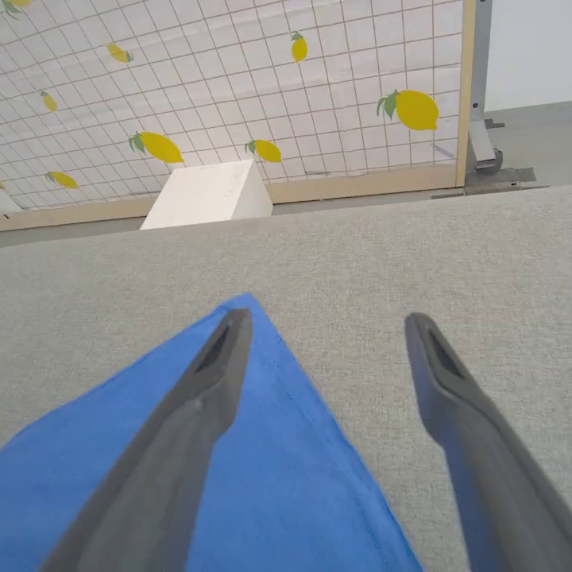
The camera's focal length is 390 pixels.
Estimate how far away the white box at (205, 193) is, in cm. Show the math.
Physical span ≈ 25.5 cm
Opposite edges: (156, 198), (265, 187)
Apparent span = √((265 - 156)² + (198 - 187)²) = 110 px
Distance = focal length × physical span / apparent span = 390 × 25.5 / 110 = 90.4 cm
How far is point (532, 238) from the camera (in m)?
0.33
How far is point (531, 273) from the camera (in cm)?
30.3
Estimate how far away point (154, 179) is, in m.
1.02
